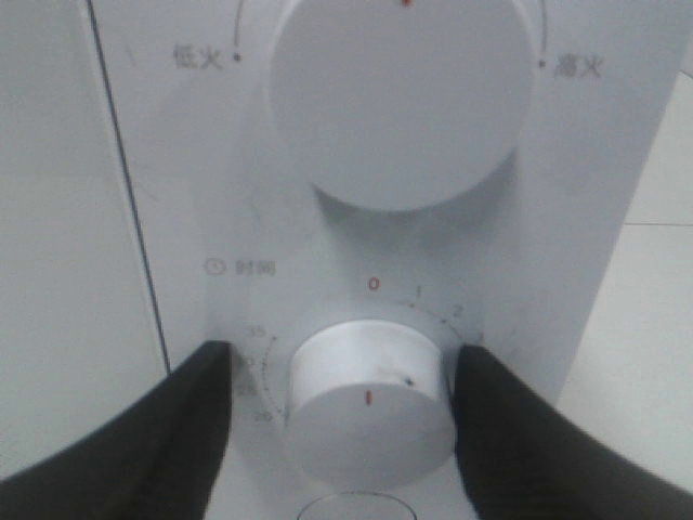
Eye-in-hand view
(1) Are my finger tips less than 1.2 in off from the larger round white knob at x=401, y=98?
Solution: No
